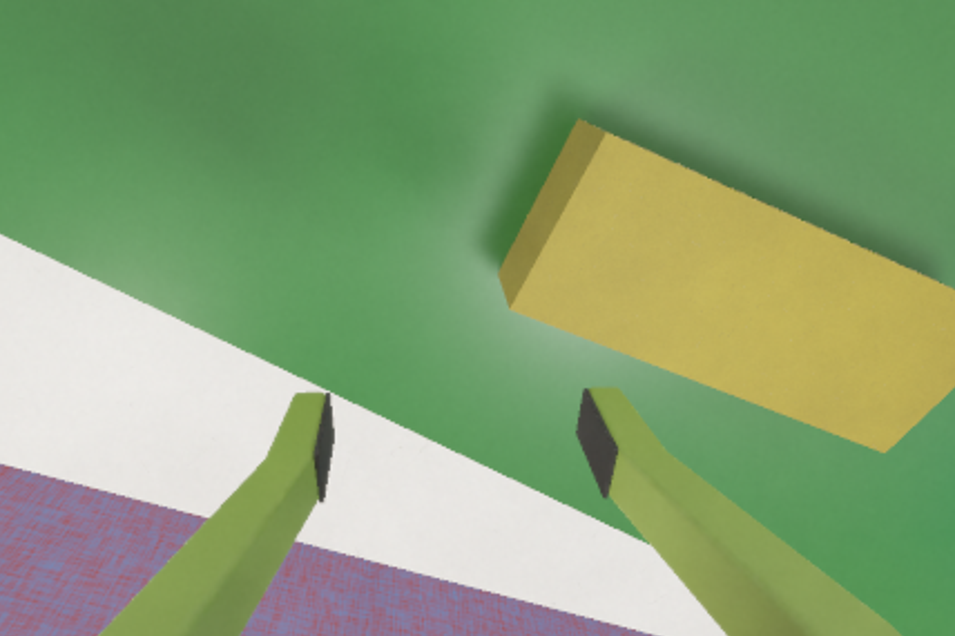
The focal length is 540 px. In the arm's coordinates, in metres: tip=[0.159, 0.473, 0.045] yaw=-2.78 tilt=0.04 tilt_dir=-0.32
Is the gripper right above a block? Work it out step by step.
Block: pixel (739, 293)
Spot straight below the gripper: (442, 270)
Gap right in the image ≈ 0.090 m
Gap up in the image ≈ 0.003 m
Image right, in the arm's axes = (cos(yaw), sin(yaw)) = (cos(-2.78), sin(-2.78)) = (-0.935, -0.354)
Image up, in the arm's axes = (-sin(yaw), cos(yaw)) = (0.354, -0.935)
Move = gap right × image right + gap up × image up = 0.090 × (-0.935, -0.354) + 0.003 × (0.354, -0.935) = (-0.083, -0.035) m
Target = tip + move = (0.159, 0.473) + (-0.083, -0.035) = (0.076, 0.438) m
Length of the move = √((-0.083)² + (-0.035)²) = 0.090 m
Lined up (within 0.02 m)? 0.090 ≥ 0.02, so no
